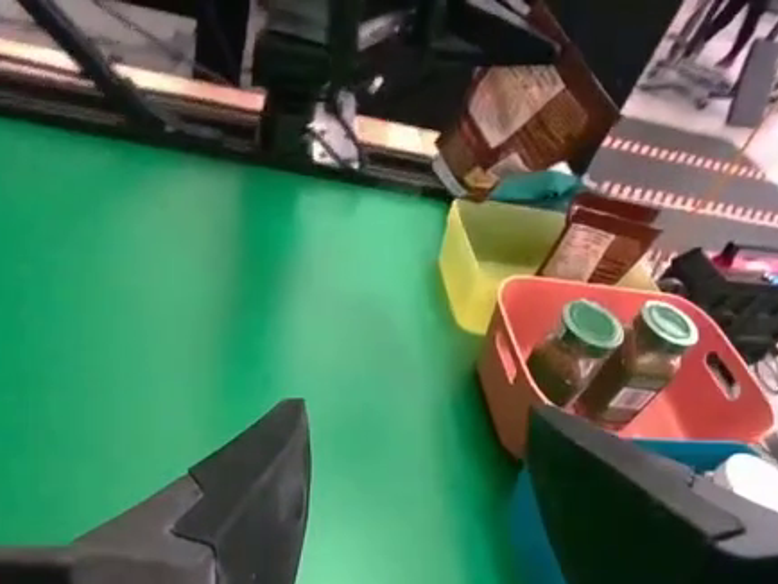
fingertips—the blue bin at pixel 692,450 distance? Roughly is fine.
372 mm

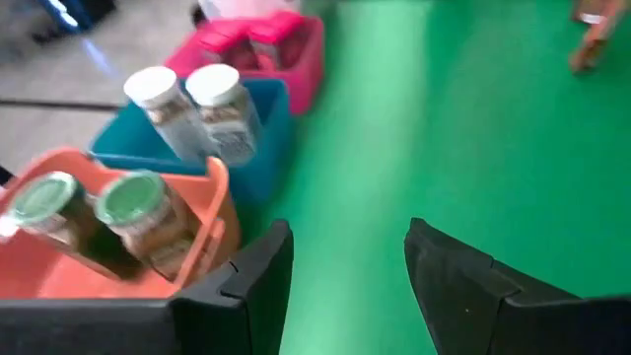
fingertips—the white-capped jar at pixel 229,116 distance? Roughly is fine.
228 mm

